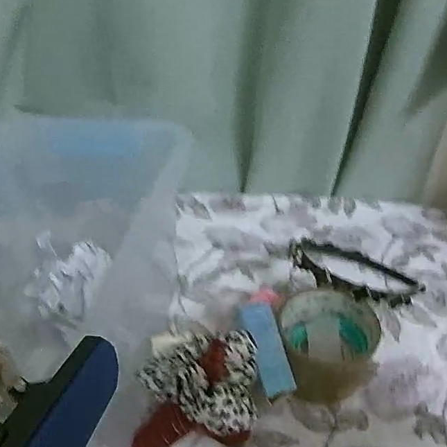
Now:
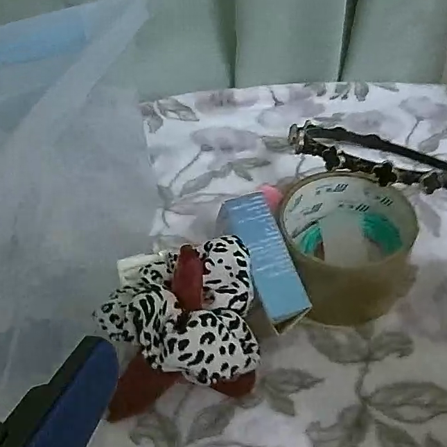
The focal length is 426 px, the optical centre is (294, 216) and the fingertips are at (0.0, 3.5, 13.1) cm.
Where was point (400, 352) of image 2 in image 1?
[359, 426]
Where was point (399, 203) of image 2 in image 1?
[369, 315]
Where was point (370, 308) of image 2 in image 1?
[340, 391]
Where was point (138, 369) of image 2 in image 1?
[161, 419]
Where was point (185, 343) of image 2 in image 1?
[213, 404]
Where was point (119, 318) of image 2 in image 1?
[161, 381]
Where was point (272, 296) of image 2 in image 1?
[269, 377]
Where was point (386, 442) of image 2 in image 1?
out of view
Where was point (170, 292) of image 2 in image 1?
[201, 367]
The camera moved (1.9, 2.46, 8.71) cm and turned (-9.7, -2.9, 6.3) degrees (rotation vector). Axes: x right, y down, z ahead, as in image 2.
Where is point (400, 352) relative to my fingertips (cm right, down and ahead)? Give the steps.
Match in image 1: (359, 426)
Lens distortion: too large to triangulate
Estimated depth ≈ 24.7 cm
Right of the camera ≈ 6.5 cm
Down from the camera ≈ 8.4 cm
From the fingertips = (right, down, depth) - fingertips = (6.5, 8.4, 24.7) - (0.0, 3.5, 13.1) = (6.5, 4.9, 11.6) cm
Would closing now pinch that exact spot? no
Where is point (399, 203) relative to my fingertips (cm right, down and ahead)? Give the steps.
Match in image 1: (369, 315)
Lens distortion: too large to triangulate
Estimated depth ≈ 27.0 cm
Right of the camera = (x - centre x) · depth / focal length = (399 - 294) · 27.0 / 426 = 6.7 cm
Down from the camera = (y - centre y) · depth / focal length = (203 - 216) · 27.0 / 426 = -0.8 cm
From the fingertips = (right, down, depth) - fingertips = (6.7, -0.8, 27.0) - (0.0, 3.5, 13.1) = (6.7, -4.3, 13.9) cm
Would closing now pinch that exact spot? no
